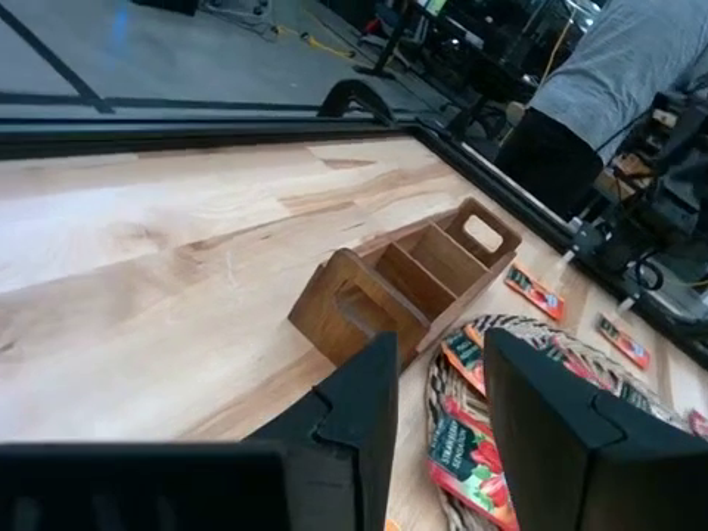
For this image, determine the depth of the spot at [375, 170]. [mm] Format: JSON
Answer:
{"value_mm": 582}
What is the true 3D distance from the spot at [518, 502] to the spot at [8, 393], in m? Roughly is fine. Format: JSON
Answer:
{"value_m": 0.21}
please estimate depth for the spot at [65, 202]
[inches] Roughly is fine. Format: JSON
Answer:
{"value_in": 12}
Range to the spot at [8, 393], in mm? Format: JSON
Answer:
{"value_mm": 202}
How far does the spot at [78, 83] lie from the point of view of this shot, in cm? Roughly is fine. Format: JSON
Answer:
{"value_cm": 209}
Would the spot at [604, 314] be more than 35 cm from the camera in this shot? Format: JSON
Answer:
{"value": true}
